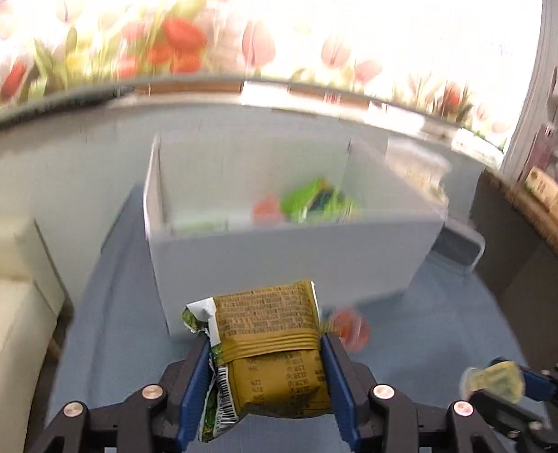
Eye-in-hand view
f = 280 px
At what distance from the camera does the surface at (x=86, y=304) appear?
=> 24 cm
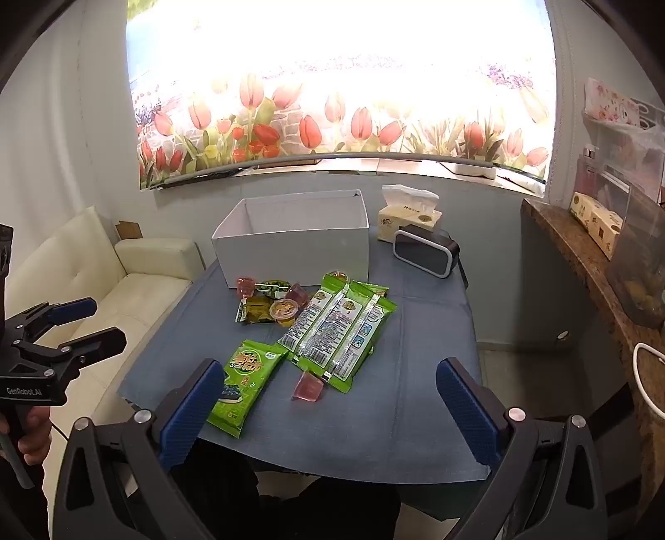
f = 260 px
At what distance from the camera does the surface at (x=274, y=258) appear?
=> 46 cm
